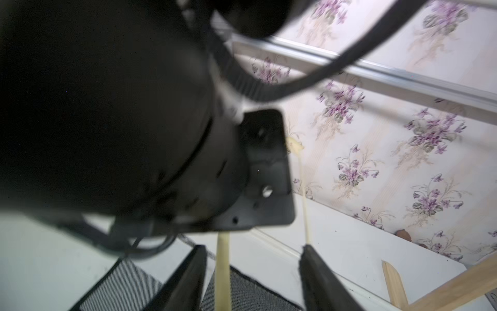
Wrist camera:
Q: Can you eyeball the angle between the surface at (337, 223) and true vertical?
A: ~90°
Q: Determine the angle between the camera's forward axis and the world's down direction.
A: ~59°
